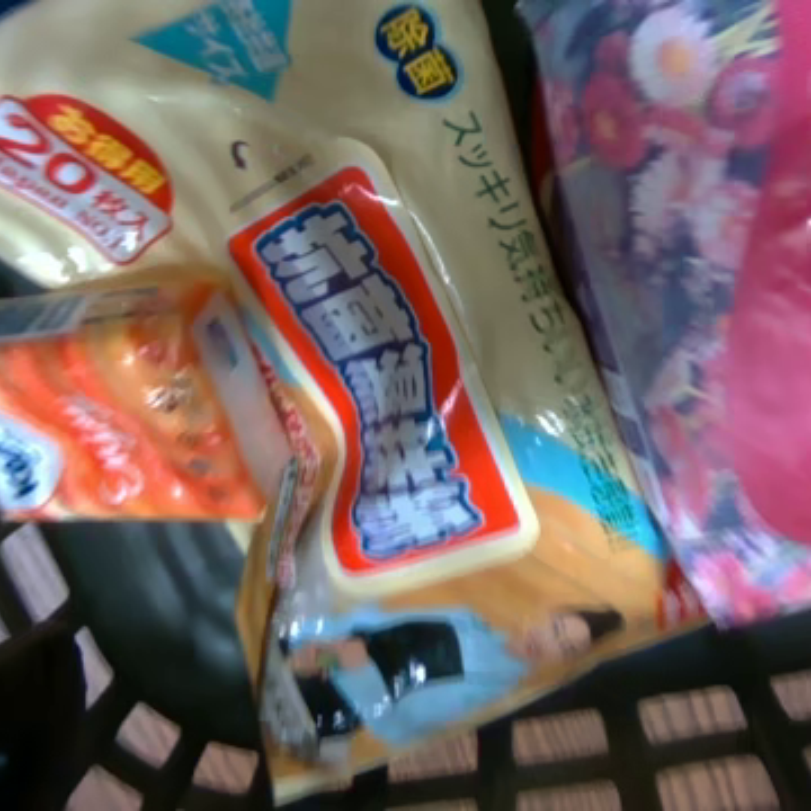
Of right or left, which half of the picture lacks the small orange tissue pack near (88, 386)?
right

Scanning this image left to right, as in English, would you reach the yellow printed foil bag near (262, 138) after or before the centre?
before

